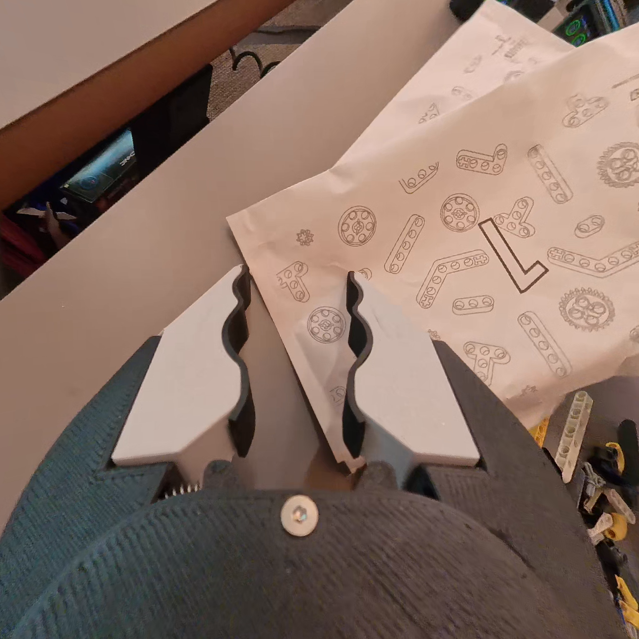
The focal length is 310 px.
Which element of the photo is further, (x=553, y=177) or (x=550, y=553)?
(x=553, y=177)

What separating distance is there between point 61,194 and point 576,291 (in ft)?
2.425

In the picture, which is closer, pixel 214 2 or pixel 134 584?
pixel 134 584

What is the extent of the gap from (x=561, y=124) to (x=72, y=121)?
0.220 m

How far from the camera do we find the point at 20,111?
0.309ft

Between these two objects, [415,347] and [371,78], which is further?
[371,78]

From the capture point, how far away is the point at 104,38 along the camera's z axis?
0.110m

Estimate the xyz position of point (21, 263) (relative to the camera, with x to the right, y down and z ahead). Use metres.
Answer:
(-0.470, -0.090, 0.461)

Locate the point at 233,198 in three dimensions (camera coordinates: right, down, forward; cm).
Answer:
(-4.4, -6.3, 15.4)

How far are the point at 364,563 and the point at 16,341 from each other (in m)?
0.133

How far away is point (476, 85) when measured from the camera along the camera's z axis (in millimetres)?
176

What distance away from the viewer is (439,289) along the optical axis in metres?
0.160

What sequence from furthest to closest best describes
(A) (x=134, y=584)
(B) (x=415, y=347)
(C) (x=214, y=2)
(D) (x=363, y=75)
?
(D) (x=363, y=75) > (C) (x=214, y=2) > (B) (x=415, y=347) > (A) (x=134, y=584)

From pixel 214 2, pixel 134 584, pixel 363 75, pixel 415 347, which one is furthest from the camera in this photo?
pixel 363 75

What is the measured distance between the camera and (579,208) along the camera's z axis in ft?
0.504

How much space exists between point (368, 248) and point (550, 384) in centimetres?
10.3

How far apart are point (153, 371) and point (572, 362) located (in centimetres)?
16.8

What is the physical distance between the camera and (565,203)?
0.155 metres

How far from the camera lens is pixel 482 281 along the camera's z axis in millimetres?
157

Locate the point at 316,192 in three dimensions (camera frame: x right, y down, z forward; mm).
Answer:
(-2, -64, 151)

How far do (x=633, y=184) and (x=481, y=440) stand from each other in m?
0.164

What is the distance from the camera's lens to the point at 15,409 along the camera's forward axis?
104 mm

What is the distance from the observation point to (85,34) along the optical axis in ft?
0.353
